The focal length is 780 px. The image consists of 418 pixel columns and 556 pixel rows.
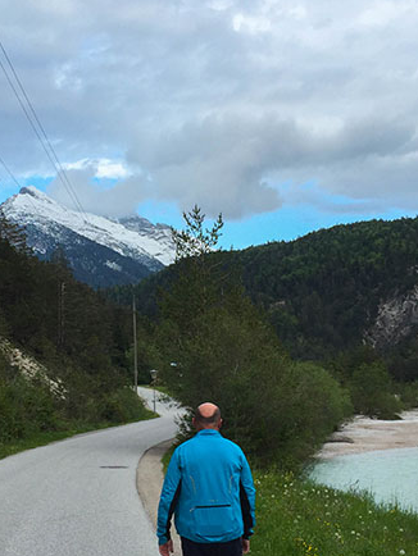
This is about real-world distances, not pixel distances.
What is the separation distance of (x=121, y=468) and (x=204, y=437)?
17856 mm

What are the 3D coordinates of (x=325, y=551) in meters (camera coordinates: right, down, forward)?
(1.45, 3.42, 9.86)

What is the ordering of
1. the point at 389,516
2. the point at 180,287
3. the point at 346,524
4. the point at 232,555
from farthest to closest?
1. the point at 180,287
2. the point at 389,516
3. the point at 346,524
4. the point at 232,555

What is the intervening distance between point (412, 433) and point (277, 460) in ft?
109

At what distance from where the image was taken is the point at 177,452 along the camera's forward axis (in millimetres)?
5926

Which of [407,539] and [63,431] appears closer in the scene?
[407,539]

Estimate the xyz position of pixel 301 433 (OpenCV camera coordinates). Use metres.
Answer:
(3.60, 6.06, 30.52)

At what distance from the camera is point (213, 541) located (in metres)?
5.62

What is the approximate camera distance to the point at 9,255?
63182mm

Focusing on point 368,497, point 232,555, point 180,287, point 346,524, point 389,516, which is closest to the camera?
point 232,555

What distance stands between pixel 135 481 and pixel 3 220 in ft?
181

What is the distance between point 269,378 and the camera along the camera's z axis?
28545mm

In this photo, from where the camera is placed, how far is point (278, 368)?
96.6 ft

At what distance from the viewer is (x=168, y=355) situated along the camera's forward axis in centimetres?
3209

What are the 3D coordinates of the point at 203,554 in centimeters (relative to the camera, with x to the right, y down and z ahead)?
(-4, 200, 568)

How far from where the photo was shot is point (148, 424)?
5562cm

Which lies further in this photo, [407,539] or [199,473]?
[407,539]

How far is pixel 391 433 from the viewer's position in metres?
59.6

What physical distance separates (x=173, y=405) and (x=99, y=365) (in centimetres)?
4214

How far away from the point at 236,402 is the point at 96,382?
119 feet

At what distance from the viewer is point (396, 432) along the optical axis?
60772 millimetres

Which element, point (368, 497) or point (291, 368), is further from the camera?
point (291, 368)

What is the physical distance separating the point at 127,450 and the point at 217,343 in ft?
19.1
